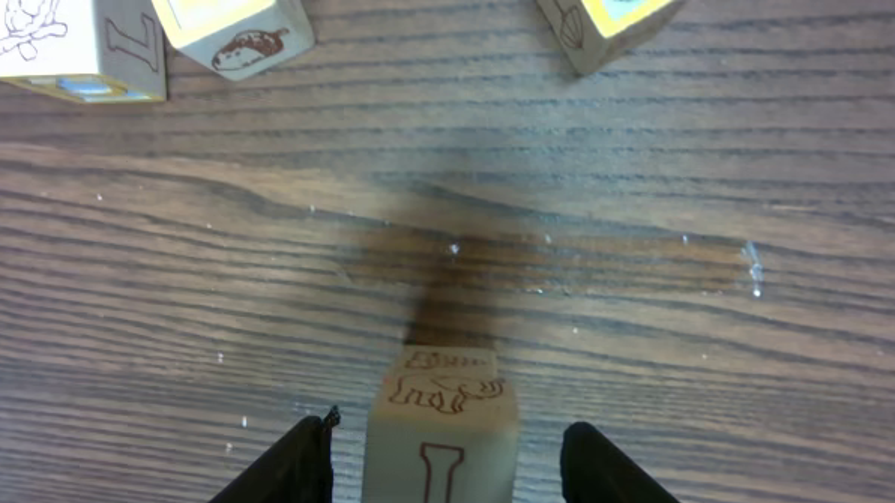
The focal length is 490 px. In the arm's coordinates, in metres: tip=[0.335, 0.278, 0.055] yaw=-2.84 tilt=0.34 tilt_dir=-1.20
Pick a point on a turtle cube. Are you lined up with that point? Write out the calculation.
Turtle cube: at (442, 422)
Going straight down, the gripper lands at: (458, 447)
Error right in the picture ~ -0.004 m
Error up in the picture ~ 0.005 m
Picture right, in the arm's axes = (cos(yaw), sin(yaw)) = (cos(-2.84), sin(-2.84)) = (-0.955, -0.297)
Picture up, in the arm's axes = (-sin(yaw), cos(yaw)) = (0.297, -0.955)
Move = error right * picture right + error up * picture up = -0.004 * (-0.955, -0.297) + 0.005 * (0.297, -0.955) = (0.005, -0.004) m
Target = tip + move = (0.335, 0.278) + (0.005, -0.004) = (0.340, 0.274) m
Distance to move = sqrt(0.005**2 + (-0.004)**2) = 0.006 m
Lined up (within 0.02 m)? 0.006 < 0.02, so yes
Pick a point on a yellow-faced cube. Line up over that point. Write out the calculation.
Yellow-faced cube: at (602, 27)
Going straight down, the gripper lands at: (458, 447)
Error right in the picture ~ 0.032 m
Error up in the picture ~ 0.090 m
Picture right, in the arm's axes = (cos(yaw), sin(yaw)) = (cos(-2.84), sin(-2.84)) = (-0.955, -0.297)
Picture up, in the arm's axes = (-sin(yaw), cos(yaw)) = (0.297, -0.955)
Move = error right * picture right + error up * picture up = 0.032 * (-0.955, -0.297) + 0.090 * (0.297, -0.955) = (-0.004, -0.095) m
Target = tip + move = (0.335, 0.278) + (-0.004, -0.095) = (0.331, 0.183) m
Distance to move = sqrt((-0.004)**2 + (-0.095)**2) = 0.095 m
Lined up already (within 0.02 m)? 0.095 >= 0.02, so no
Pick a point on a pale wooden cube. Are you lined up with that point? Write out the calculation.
Pale wooden cube: at (239, 36)
Going straight down, the gripper lands at: (458, 447)
Error right in the picture ~ -0.060 m
Error up in the picture ~ 0.092 m
Picture right, in the arm's axes = (cos(yaw), sin(yaw)) = (cos(-2.84), sin(-2.84)) = (-0.955, -0.297)
Picture up, in the arm's axes = (-sin(yaw), cos(yaw)) = (0.297, -0.955)
Move = error right * picture right + error up * picture up = -0.060 * (-0.955, -0.297) + 0.092 * (0.297, -0.955) = (0.085, -0.070) m
Target = tip + move = (0.335, 0.278) + (0.085, -0.070) = (0.420, 0.208) m
Distance to move = sqrt(0.085**2 + (-0.070)**2) = 0.110 m
Lined up (within 0.02 m)? 0.110 >= 0.02, so no
